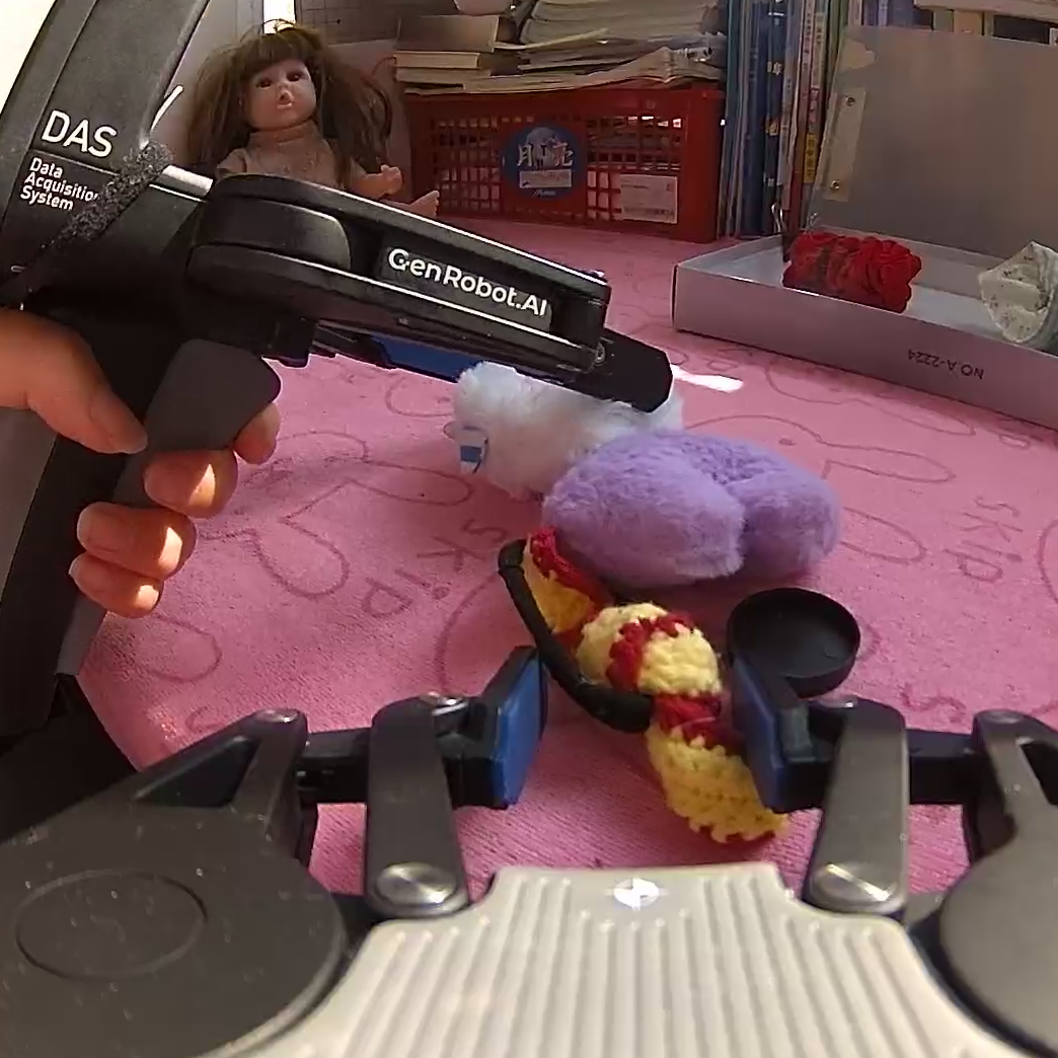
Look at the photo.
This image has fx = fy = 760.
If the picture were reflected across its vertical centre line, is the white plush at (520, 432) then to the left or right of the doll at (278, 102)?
Left.
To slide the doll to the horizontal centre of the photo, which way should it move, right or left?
Right.
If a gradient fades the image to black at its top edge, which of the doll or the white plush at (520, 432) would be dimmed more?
The doll.
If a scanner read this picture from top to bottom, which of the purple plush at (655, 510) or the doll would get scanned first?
The doll.
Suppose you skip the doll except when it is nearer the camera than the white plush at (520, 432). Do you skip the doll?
Yes.
